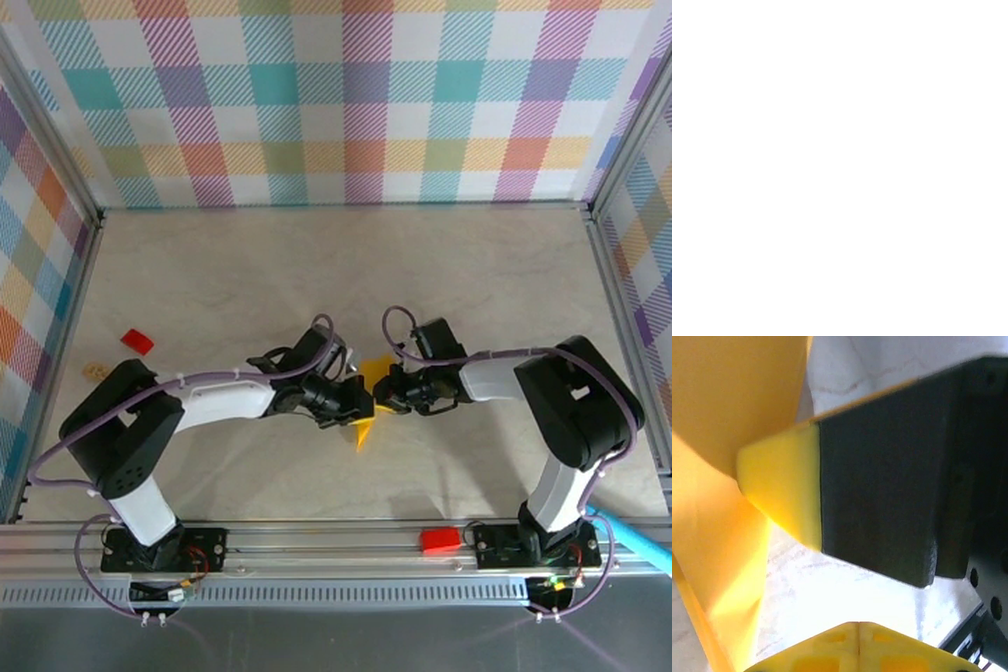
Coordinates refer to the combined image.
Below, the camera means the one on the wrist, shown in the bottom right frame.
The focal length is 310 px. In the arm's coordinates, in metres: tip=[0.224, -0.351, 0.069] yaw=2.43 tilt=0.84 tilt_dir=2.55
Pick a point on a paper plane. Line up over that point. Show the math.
Paper plane: at (698, 452)
Going straight down, the gripper lands at: (766, 580)
Gap right in the image ≈ -0.017 m
Gap up in the image ≈ 0.054 m
Image right, in the arm's axes = (cos(yaw), sin(yaw)) = (cos(2.43), sin(2.43)) = (-0.757, 0.653)
Image up, in the arm's axes = (-sin(yaw), cos(yaw)) = (-0.653, -0.757)
Move = gap right × image right + gap up × image up = -0.017 × (-0.757, 0.653) + 0.054 × (-0.653, -0.757) = (-0.022, -0.052) m
Goal = tip + move = (0.224, -0.351) + (-0.022, -0.052) = (0.202, -0.403) m
Distance to move = √((-0.022)² + (-0.052)²) = 0.056 m
Lined up before moving (within 0.02 m)? 0.056 ≥ 0.02, so no
